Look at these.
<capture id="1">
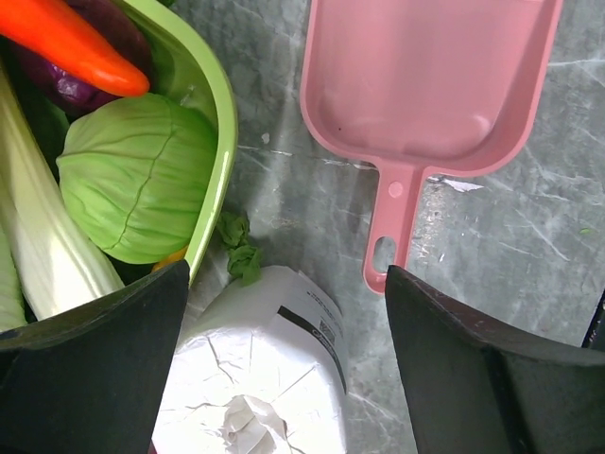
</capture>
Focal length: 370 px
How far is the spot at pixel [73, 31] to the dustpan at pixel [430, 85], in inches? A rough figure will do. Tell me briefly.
About 8 inches.
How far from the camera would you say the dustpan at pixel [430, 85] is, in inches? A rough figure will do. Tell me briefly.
9 inches.
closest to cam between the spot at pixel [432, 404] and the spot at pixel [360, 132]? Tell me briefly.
The spot at pixel [432, 404] sits closer.
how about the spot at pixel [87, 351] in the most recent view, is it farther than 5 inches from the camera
Nope.
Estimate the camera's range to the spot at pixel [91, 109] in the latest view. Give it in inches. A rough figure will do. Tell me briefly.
Close to 8 inches.
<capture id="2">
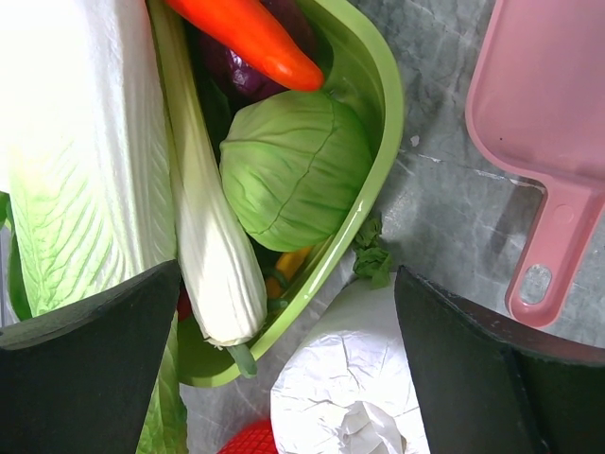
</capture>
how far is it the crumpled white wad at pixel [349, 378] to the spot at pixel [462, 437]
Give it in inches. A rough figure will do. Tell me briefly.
They're about 4 inches apart.
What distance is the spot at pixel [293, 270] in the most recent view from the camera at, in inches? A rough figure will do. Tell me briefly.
About 11 inches from the camera.
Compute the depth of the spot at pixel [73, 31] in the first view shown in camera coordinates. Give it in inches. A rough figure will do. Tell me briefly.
About 6 inches from the camera.
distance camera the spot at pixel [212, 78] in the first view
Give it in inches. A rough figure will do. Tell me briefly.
Looks like 7 inches.
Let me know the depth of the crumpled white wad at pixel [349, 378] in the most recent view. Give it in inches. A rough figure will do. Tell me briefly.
It's about 7 inches away.
